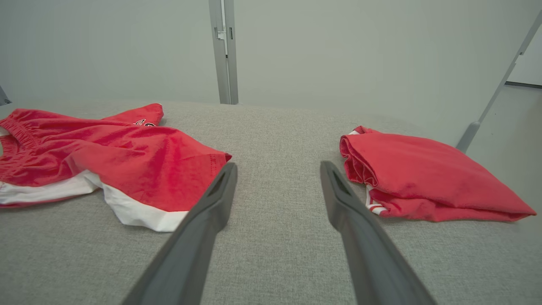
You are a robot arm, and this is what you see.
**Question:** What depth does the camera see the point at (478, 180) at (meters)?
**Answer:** The camera is 0.252 m from the point at (478, 180).

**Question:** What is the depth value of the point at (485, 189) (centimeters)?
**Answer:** I'd estimate 24.4 cm.

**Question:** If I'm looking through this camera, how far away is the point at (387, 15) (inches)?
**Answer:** 24.7 in from the camera.

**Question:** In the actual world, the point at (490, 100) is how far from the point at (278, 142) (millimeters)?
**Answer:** roughly 914 mm

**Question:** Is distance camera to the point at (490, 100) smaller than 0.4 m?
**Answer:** No.

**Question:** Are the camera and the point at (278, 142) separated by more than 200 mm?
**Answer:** Yes.

